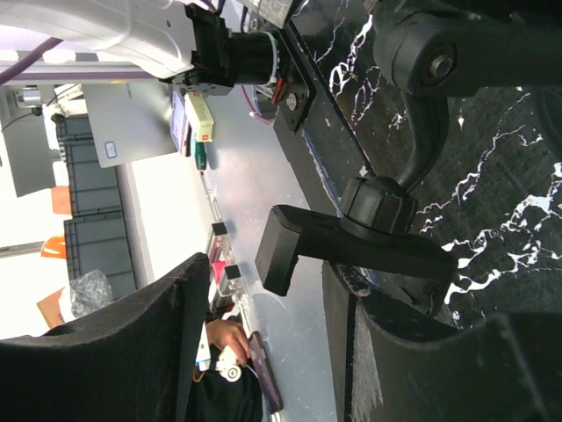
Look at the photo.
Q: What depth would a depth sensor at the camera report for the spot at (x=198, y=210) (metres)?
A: 1.097 m
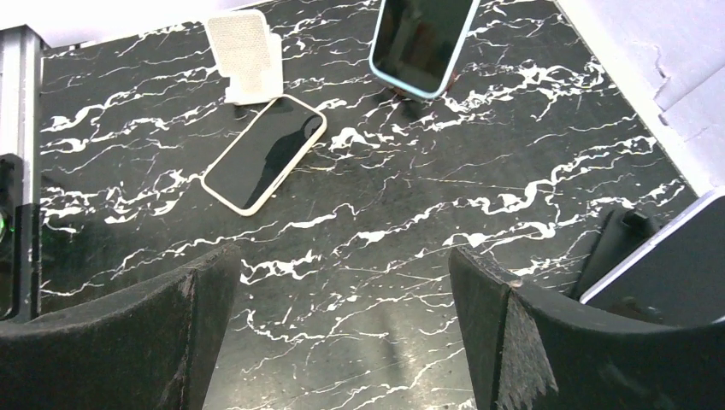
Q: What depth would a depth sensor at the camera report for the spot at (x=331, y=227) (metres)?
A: 0.400 m
